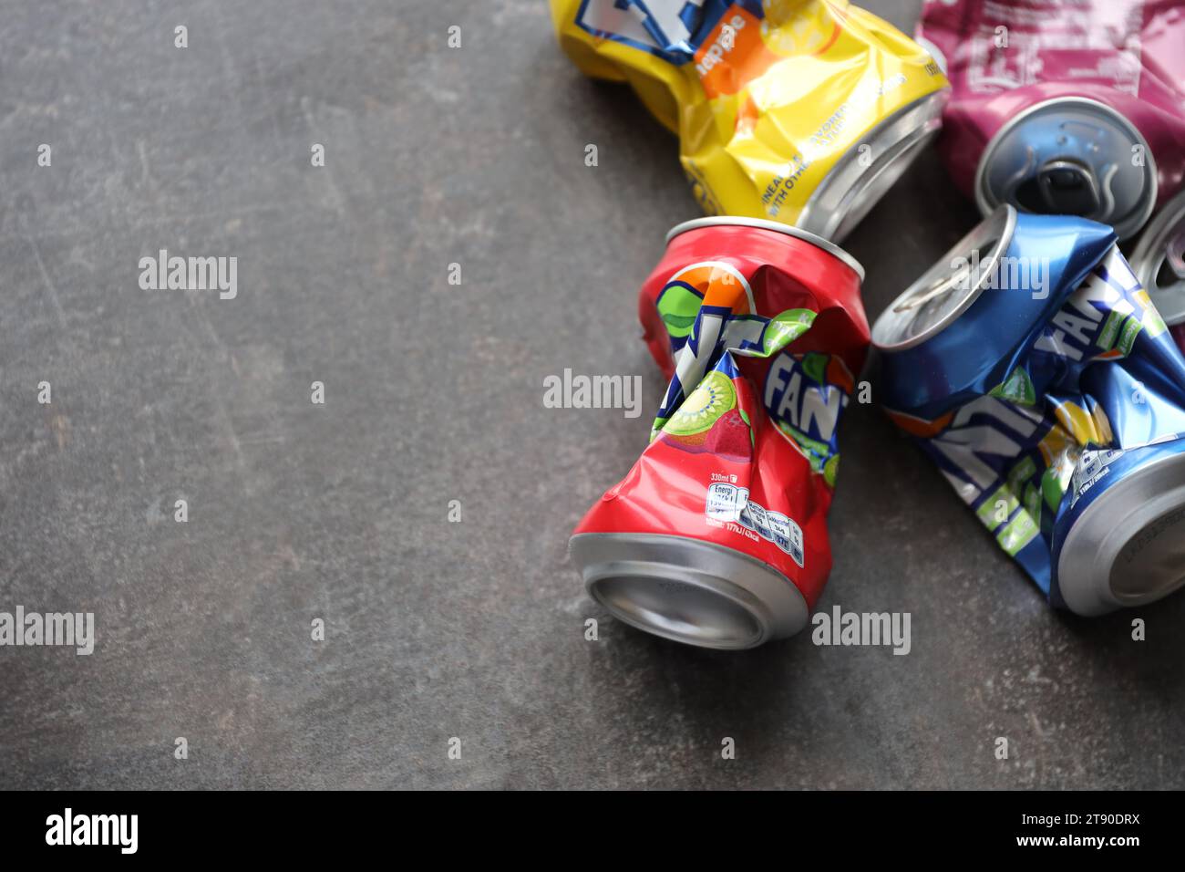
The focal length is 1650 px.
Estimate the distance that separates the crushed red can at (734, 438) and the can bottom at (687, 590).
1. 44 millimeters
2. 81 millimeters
1
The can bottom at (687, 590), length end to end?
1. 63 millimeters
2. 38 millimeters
1
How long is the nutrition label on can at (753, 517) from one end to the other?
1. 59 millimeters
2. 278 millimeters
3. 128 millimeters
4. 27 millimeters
4
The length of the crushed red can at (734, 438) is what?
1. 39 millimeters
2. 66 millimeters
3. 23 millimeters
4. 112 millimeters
4
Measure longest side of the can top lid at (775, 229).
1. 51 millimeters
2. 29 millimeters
1
